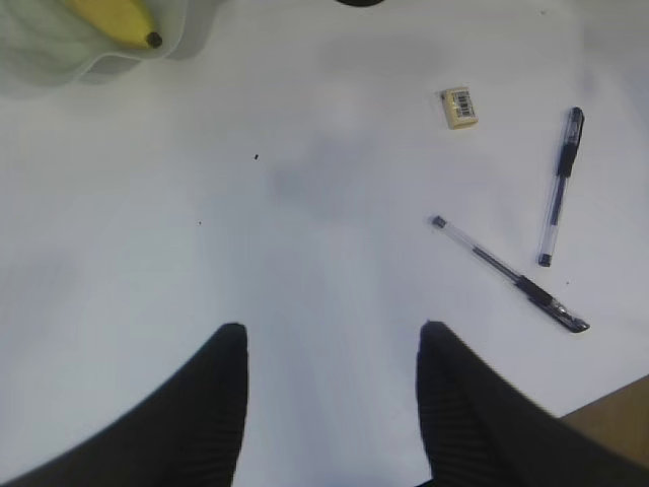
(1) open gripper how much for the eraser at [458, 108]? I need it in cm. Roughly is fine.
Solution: 2 centimetres
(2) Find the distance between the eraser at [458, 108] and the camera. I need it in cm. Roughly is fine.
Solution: 42 centimetres
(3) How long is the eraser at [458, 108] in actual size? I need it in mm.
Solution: 35 millimetres
